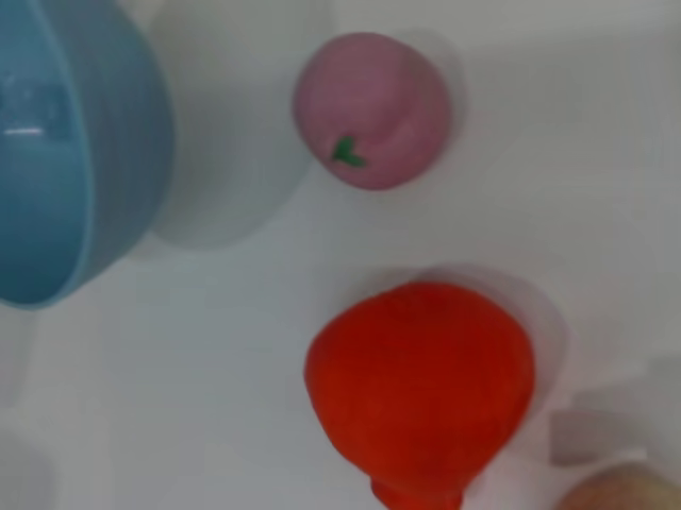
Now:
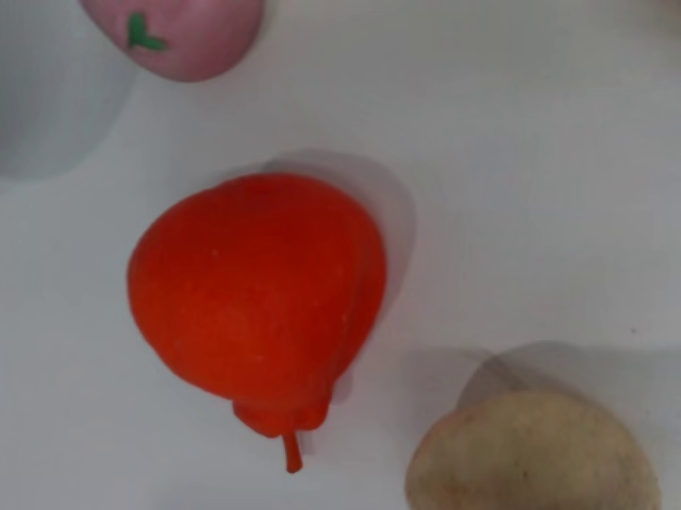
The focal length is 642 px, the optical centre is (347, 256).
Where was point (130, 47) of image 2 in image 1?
[332, 160]
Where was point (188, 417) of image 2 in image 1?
[320, 483]
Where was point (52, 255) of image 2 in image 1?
[212, 315]
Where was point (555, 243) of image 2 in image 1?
out of view
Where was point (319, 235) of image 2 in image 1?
[493, 350]
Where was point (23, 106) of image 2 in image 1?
[206, 183]
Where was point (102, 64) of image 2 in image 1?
[286, 159]
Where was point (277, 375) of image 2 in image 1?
[444, 472]
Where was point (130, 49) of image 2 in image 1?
[331, 162]
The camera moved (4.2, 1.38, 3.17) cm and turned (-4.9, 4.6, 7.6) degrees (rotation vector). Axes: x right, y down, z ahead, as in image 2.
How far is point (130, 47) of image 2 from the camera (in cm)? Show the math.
In image 1: (332, 160)
Lens distortion: small
Corrected for the turn = (332, 160) rotated by (4.9, -4.6, -7.6) degrees = (263, 109)
Disparity in x = 263 − 130 = 133 px
Pixels from centre = 263 − 347 = -84 px
Depth = (focal length × move right − pixels from centre × move ahead) ÷ disparity = (642 × 4.2 − (-84) × 3.17) ÷ 133 = (2696.4 − (-266.28)) ÷ 133 = 2962.68 ÷ 133 = 22.3 cm
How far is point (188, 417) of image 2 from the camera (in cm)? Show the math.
In image 1: (320, 483)
Lens distortion: small
Corrected for the turn = (320, 483) rotated by (4.9, -4.6, -7.6) degrees = (296, 429)
Disparity in x = 296 − 188 = 108 px
Pixels from centre = 296 − 347 = -51 px
Depth = (focal length × move right − pixels from centre × move ahead) ÷ disparity = (642 × 4.2 − (-51) × 3.17) ÷ 108 = (2696.4 − (-161.67)) ÷ 108 = 2858.07 ÷ 108 = 26.5 cm
